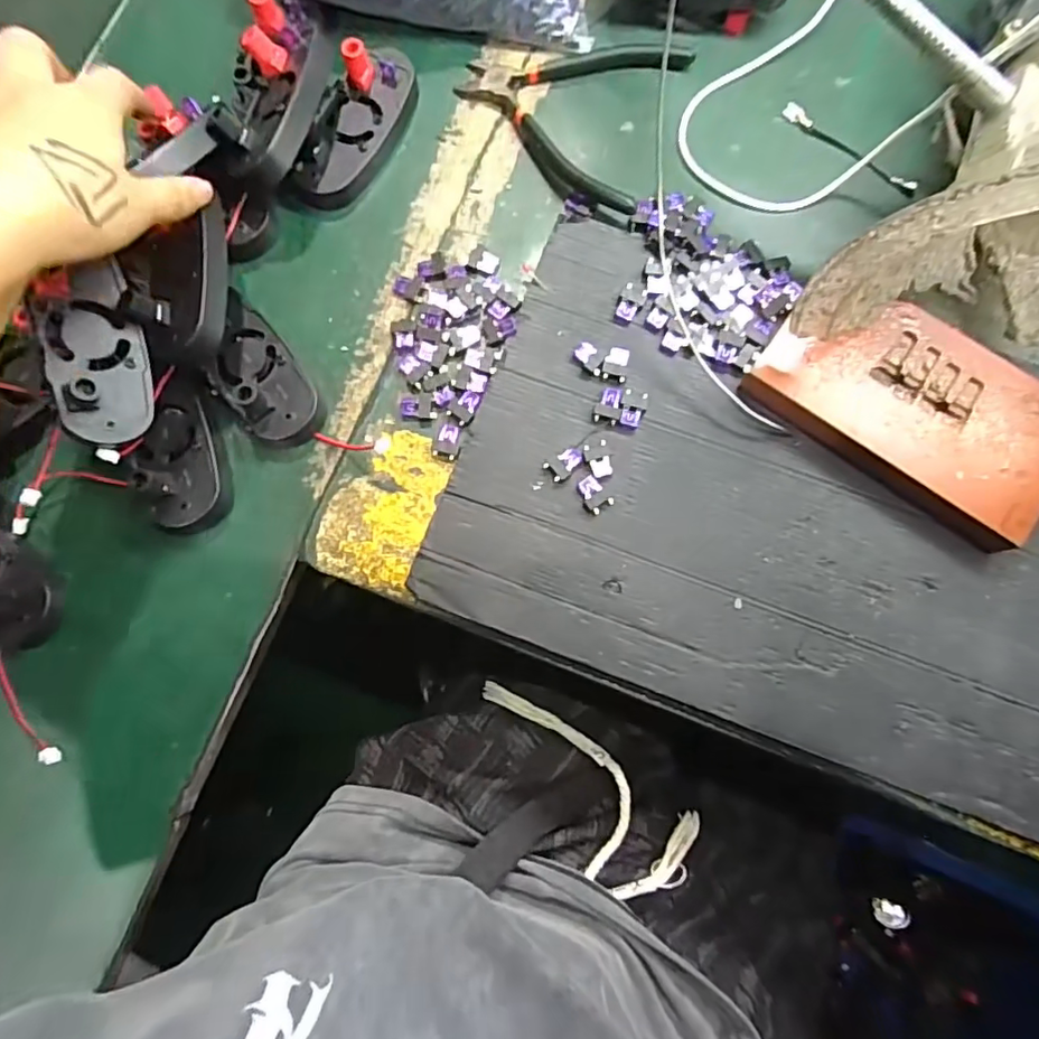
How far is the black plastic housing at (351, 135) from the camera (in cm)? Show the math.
Edge pixels: (389, 48), (321, 211)
Actual size parallel to the image plane ≈ 11.6 cm
Apparent size = √((389 − 321)² + (211 − 48)²) = 177 px
Focal length ≈ 620 px
Depth = focal length × actual size / apparent size = 620 × 11.6 / 177 = 40.6 cm
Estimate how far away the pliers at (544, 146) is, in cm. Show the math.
Edge pixels: (455, 92), (694, 54)
Actual size parallel to the image plane ≈ 15.7 cm
Apparent size = √((694 − 455)² + (92 − 54)²) = 242 px
Depth = focal length × actual size / apparent size = 620 × 15.7 / 242 = 40.2 cm
